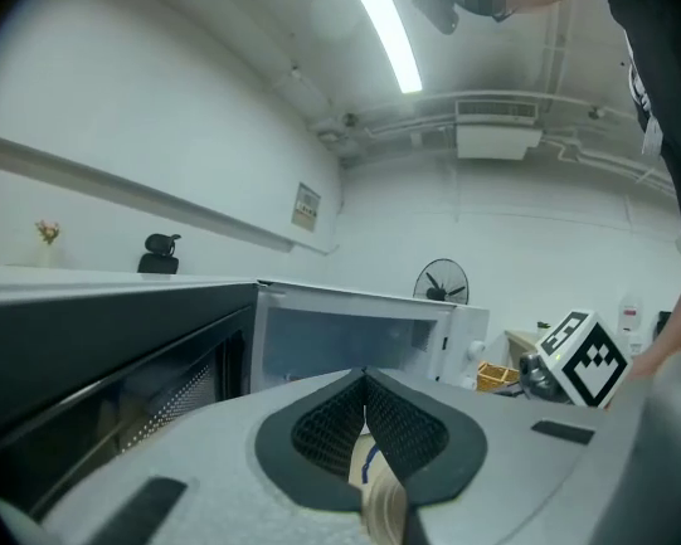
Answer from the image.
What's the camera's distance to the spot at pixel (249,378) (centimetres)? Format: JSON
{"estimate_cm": 19}

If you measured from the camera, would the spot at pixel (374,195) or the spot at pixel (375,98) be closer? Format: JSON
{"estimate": "spot at pixel (375,98)"}

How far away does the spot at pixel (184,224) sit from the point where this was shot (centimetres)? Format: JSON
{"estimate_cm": 137}

